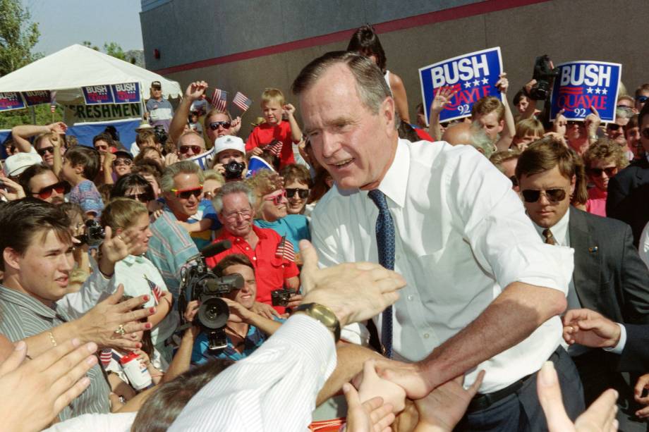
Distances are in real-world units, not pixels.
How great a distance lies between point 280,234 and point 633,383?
2.90 m

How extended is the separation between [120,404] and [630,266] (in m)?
2.70

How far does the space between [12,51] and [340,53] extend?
1235 inches

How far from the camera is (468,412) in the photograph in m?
2.33

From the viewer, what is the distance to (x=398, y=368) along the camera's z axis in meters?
1.88

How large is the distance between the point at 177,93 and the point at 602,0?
34.2ft

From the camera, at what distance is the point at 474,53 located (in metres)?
6.07

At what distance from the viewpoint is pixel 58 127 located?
28.7ft

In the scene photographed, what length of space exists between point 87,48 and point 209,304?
46.4ft

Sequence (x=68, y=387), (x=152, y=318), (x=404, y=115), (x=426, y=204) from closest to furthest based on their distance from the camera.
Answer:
1. (x=68, y=387)
2. (x=426, y=204)
3. (x=152, y=318)
4. (x=404, y=115)

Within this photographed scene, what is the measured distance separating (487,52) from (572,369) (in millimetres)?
4032

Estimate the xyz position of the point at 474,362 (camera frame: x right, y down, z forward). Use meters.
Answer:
(0.43, 0.42, 1.84)

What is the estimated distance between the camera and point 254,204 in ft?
16.7

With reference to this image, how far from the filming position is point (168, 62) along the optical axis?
2394 cm

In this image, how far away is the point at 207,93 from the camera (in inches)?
772

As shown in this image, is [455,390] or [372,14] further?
[372,14]

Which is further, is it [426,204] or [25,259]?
[25,259]

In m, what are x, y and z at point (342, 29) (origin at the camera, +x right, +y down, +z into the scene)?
(0.43, -4.43, 15.34)

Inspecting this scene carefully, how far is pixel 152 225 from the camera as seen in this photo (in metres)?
4.96

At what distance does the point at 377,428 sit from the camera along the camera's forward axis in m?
1.70

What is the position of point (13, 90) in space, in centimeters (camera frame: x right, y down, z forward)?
(-669, -270, 1395)

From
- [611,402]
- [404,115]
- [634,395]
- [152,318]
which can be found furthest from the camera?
[404,115]

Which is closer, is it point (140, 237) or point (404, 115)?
point (140, 237)
